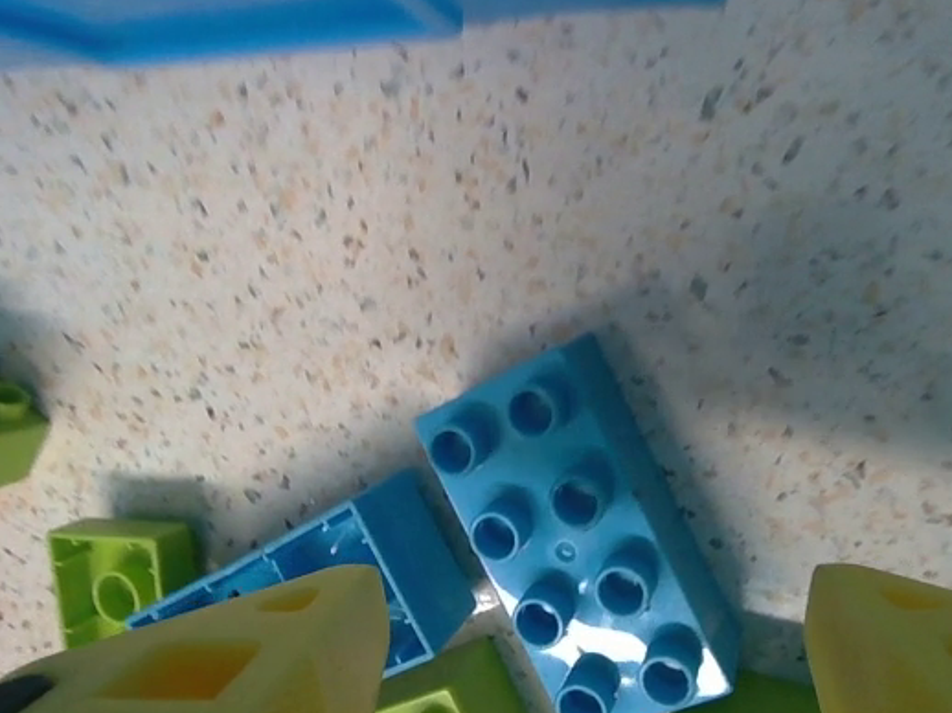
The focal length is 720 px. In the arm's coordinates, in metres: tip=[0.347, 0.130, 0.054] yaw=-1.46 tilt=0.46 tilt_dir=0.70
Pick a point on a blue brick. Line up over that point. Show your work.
Blue brick: pixel (627, 627)
Spot straight below the gripper: (634, 531)
Offset right in the image: about -0.001 m
Offset up in the image: about -0.018 m
Image right, in the arm's axes = (cos(yaw), sin(yaw)) = (cos(-1.46), sin(-1.46)) = (0.111, -0.994)
Image up, in the arm's axes = (-sin(yaw), cos(yaw)) = (0.994, 0.111)
Move = offset right * image right + offset up * image up = -0.001 * (0.111, -0.994) + (-0.018) * (0.994, 0.111) = (-0.018, -0.001) m
New position = tip + move = (0.347, 0.130) + (-0.018, -0.001) = (0.329, 0.129) m
Distance to move = sqrt((-0.018)^2 + (-0.001)^2) = 0.018 m
Already lined up (within 0.02 m)? 0.018 < 0.02, so yes
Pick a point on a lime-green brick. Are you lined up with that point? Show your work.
Lime-green brick: pixel (113, 565)
Spot straight below the gripper: (634, 531)
Offset right in the image: about -0.125 m
Offset up in the image: about -0.024 m
Image right, in the arm's axes = (cos(yaw), sin(yaw)) = (cos(-1.46), sin(-1.46)) = (0.111, -0.994)
Image up, in the arm's axes = (-sin(yaw), cos(yaw)) = (0.994, 0.111)
Move = offset right * image right + offset up * image up = -0.125 * (0.111, -0.994) + (-0.024) * (0.994, 0.111) = (-0.038, 0.122) m
New position = tip + move = (0.347, 0.130) + (-0.038, 0.122) = (0.309, 0.252) m
Distance to move = sqrt((-0.038)^2 + 0.122^2) = 0.128 m
Lined up (within 0.02 m)? 0.128 >= 0.02, so no
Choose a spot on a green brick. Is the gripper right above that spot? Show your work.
Green brick: pixel (447, 712)
Spot straight below the gripper: (634, 531)
Offset right in the image: about -0.037 m
Offset up in the image: about -0.039 m
Image right, in the arm's axes = (cos(yaw), sin(yaw)) = (cos(-1.46), sin(-1.46)) = (0.111, -0.994)
Image up, in the arm's axes = (-sin(yaw), cos(yaw)) = (0.994, 0.111)
Move = offset right * image right + offset up * image up = -0.037 * (0.111, -0.994) + (-0.039) * (0.994, 0.111) = (-0.043, 0.032) m
New position = tip + move = (0.347, 0.130) + (-0.043, 0.032) = (0.304, 0.162) m
Distance to move = sqrt((-0.043)^2 + 0.032^2) = 0.054 m
Lined up (within 0.02 m)? 0.054 >= 0.02, so no
